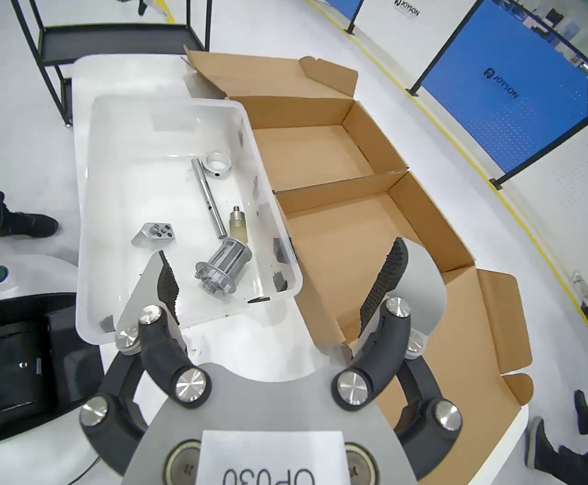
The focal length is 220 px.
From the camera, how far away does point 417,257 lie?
0.088m

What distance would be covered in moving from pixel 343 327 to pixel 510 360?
326 mm

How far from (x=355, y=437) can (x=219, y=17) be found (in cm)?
324.9

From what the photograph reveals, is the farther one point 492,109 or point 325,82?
point 492,109

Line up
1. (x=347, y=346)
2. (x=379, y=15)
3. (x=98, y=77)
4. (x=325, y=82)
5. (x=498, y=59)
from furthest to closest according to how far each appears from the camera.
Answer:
(x=379, y=15) → (x=498, y=59) → (x=325, y=82) → (x=98, y=77) → (x=347, y=346)

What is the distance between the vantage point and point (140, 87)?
41.1cm

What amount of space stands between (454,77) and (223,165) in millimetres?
3282

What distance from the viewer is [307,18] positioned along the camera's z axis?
2.744 m

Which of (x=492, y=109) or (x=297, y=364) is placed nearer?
(x=297, y=364)

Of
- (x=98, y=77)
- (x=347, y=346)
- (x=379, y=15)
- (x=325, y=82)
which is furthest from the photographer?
(x=379, y=15)

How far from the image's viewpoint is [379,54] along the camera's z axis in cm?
292.6

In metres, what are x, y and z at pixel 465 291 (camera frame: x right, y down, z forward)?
(0.317, 0.086, 0.369)

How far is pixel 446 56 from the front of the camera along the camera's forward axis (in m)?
2.276

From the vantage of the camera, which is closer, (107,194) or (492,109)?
(107,194)

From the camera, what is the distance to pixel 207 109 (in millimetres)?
317

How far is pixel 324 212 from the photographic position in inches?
16.06

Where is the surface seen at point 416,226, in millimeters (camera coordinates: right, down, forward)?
(281, -32, 453)

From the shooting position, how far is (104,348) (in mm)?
233

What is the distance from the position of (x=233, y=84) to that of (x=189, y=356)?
0.455 m

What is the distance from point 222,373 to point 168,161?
14.70 inches

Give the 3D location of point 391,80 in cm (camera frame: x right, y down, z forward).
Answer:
(137.7, -204.3, 263.5)

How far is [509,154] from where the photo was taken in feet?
6.549

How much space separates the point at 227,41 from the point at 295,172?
2379 mm
